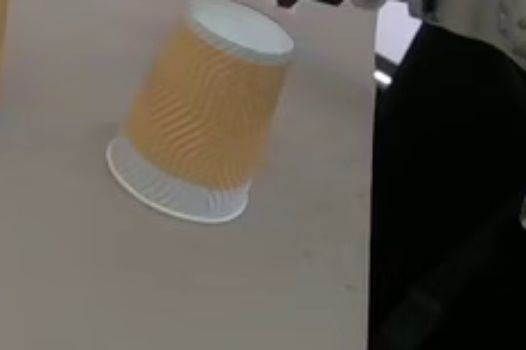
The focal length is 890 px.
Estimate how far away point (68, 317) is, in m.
0.33
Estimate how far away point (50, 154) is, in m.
0.41
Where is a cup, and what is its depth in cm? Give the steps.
Location: (188, 147)
Opposite edges: (165, 213), (235, 3)
Size in the image = sqrt((235 - 165)**2 + (213 - 3)**2) = 221 px
Actual size ~ 10.1 cm
Distance from the camera = focal length * actual size / size in the image = 890 * 10.1 / 221 = 40.7 cm
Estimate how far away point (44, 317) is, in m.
0.32
